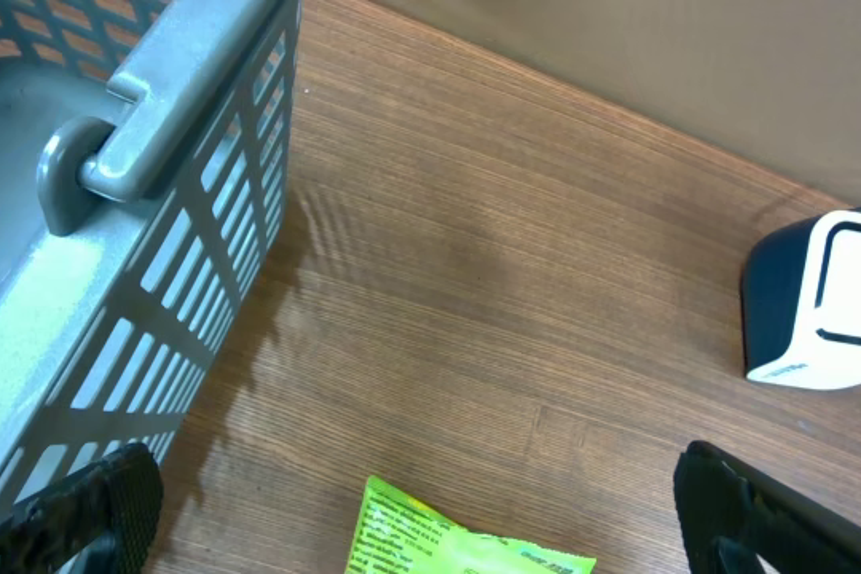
[request] If the white barcode scanner must end up exactly halfway across the photo, which way does it travel, right or left?
[reply] left
[request] If the white barcode scanner were moved farther out on its current side of the gripper, which way would it go in the image, right or left?
[reply] right
